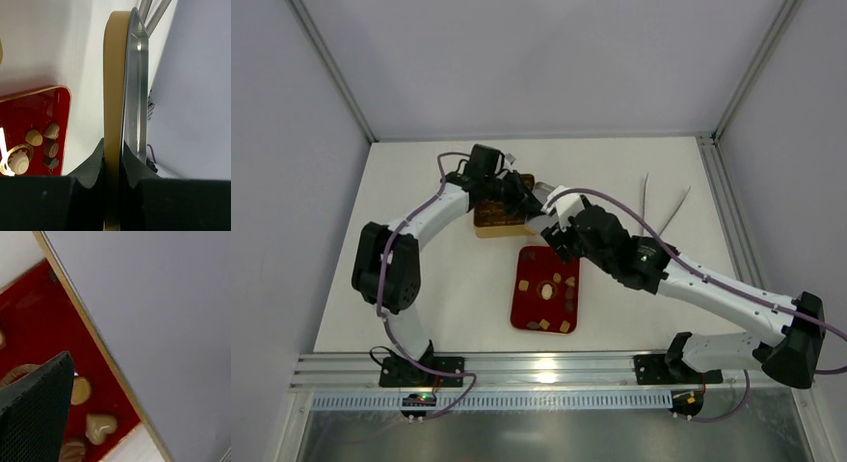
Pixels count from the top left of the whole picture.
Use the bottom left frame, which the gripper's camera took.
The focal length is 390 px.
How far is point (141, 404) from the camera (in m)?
0.19
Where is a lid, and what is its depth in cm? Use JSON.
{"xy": [175, 297], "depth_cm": 21.4}
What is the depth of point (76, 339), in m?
0.35
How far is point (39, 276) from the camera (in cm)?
35.0
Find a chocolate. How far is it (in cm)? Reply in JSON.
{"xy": [100, 427], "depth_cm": 33.6}
